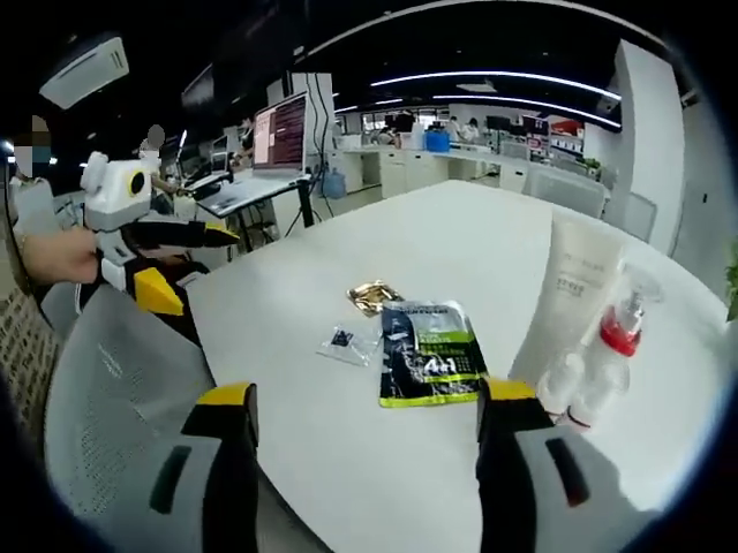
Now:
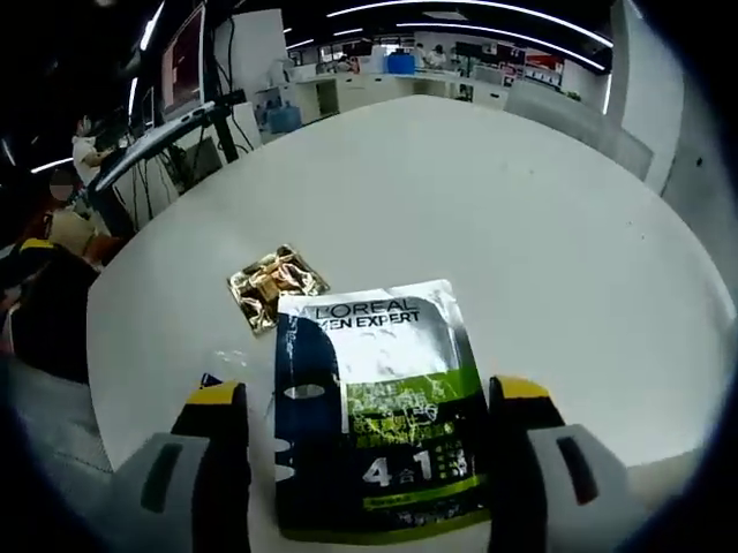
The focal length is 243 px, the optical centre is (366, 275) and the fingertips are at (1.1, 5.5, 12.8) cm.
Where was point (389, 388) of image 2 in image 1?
[436, 335]
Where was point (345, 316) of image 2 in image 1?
[414, 309]
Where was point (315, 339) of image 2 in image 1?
[401, 317]
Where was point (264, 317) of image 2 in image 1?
[372, 309]
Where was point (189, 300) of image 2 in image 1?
[316, 300]
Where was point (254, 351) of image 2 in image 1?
[367, 323]
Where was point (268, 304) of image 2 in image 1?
[373, 304]
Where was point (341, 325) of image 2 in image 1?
[413, 312]
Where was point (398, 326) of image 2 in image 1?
[438, 314]
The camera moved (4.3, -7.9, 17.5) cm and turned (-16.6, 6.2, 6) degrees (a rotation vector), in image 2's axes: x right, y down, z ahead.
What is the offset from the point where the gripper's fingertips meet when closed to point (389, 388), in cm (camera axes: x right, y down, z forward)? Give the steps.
In image 1: (436, 335)
Lens distortion: small
With the camera's turn undone = (436, 335) rotated by (16.6, -6.2, -6) degrees = (409, 257)
Disparity in y = 257 - 388 = -131 px
Pixels from centre = 257 - 275 = -18 px
Depth = (focal length * move down - pixels from centre * move ahead) / disparity = (243 * (-7.9) - (-18) * 17.5) / (-131) = (-1919.7 - (-315)) / (-131) = -1604.7 / (-131) = 12.2 cm
Right of the camera ~ 1.2 cm
Down from the camera ~ 6.1 cm
From the fingertips = (right, down, depth) - fingertips = (1.2, 6.1, 12.2) - (1.1, 5.5, 12.8) = (0.1, 0.6, -0.6) cm
Between the fingers? yes
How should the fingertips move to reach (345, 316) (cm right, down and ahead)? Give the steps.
In image 1: (414, 309)
Lens distortion: small
With the camera's turn undone = (414, 309) rotated by (16.6, -6.2, -6) degrees = (387, 234)
Disparity in y = 234 - 316 = -82 px
Pixels from centre = 234 - 275 = -41 px
Depth = (focal length * move down - pixels from centre * move ahead) / disparity = (243 * (-7.9) - (-41) * 17.5) / (-82) = (-1919.7 - (-717.5)) / (-82) = -1202.2 / (-82) = 14.7 cm
Right of the camera = (x - centre x) * depth / focal length = (345 - 366) * 14.7 / 243 = -1.3 cm
Down from the camera = (y - centre y) * depth / focal length = (316 - 275) * 14.7 / 243 = 2.5 cm
From the fingertips = (right, down, depth) - fingertips = (-1.3, 2.5, 14.7) - (1.1, 5.5, 12.8) = (-2.4, -3.0, 1.9) cm
Between the fingers? no
